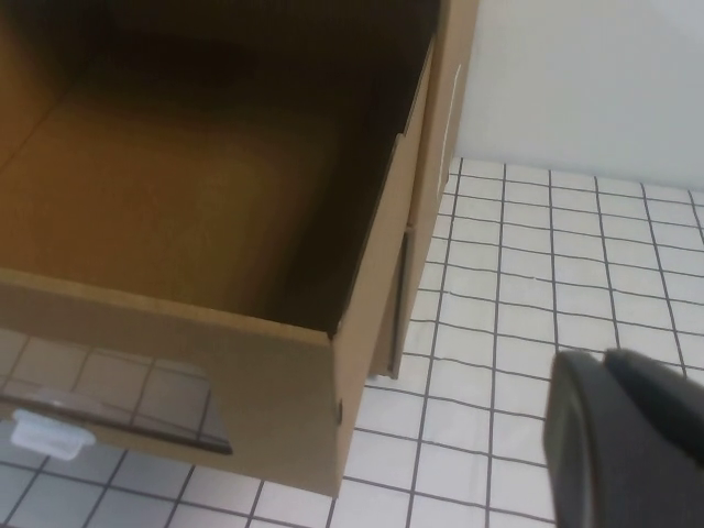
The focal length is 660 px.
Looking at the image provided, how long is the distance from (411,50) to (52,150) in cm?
26.8

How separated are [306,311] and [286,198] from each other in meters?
0.093

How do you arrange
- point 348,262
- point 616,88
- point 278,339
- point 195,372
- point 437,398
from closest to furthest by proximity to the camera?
1. point 278,339
2. point 195,372
3. point 348,262
4. point 437,398
5. point 616,88

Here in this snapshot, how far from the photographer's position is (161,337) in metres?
0.223

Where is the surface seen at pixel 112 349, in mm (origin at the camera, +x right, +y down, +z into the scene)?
(-82, 28, 238)

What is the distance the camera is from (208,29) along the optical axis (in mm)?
526

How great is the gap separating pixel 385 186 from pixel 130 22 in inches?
15.13

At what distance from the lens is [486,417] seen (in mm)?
481

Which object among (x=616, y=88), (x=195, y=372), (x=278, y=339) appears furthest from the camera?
(x=616, y=88)

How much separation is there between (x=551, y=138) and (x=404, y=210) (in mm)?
433

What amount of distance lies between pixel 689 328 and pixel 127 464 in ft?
1.493

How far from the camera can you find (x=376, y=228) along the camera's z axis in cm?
24.7

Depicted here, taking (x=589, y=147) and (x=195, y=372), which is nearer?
(x=195, y=372)

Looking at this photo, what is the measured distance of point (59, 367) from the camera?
26.2 centimetres

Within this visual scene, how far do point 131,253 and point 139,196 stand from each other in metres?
0.049

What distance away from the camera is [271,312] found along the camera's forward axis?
1.273ft

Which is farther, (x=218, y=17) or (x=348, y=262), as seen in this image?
(x=218, y=17)

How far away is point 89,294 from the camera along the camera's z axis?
0.217 metres

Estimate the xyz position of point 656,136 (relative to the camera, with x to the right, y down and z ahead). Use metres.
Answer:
(0.328, -0.141, 0.702)

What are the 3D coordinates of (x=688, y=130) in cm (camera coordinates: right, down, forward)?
(35.4, -14.6, 69.0)

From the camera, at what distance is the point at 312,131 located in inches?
19.11

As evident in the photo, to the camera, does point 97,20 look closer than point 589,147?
Yes

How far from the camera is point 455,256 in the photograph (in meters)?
0.626
